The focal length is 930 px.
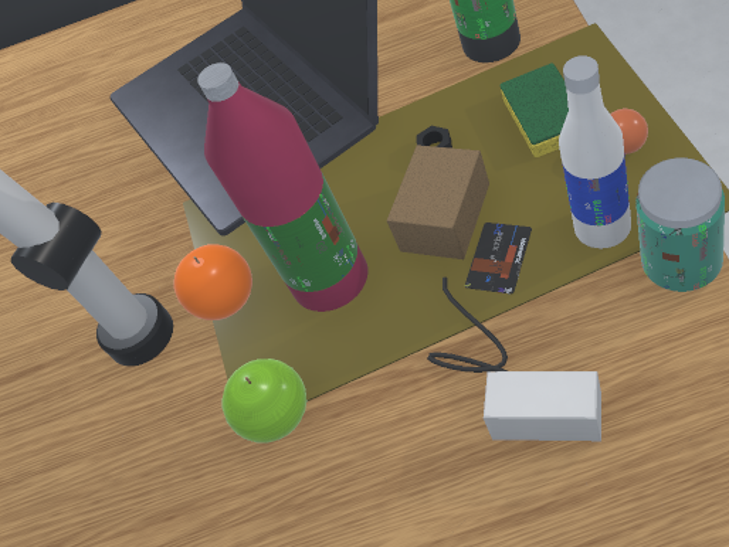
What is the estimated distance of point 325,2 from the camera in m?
1.11

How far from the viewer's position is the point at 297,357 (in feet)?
3.25

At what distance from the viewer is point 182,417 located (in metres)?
0.99

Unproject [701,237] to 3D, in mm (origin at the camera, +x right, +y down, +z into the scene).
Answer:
(304, -32, 823)

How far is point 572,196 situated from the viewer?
2.979 ft

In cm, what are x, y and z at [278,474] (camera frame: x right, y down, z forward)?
(-8.2, 19.3, 92.3)

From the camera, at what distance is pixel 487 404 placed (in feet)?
2.77

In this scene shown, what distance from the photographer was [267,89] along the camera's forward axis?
122.2 centimetres

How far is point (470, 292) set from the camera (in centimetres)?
97.2

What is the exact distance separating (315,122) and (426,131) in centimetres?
15.2

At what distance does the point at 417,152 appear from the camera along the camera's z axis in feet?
3.36

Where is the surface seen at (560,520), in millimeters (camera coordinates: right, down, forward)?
(172, 216, 816)

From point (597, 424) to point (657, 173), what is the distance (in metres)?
0.23

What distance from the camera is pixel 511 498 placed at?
2.758ft
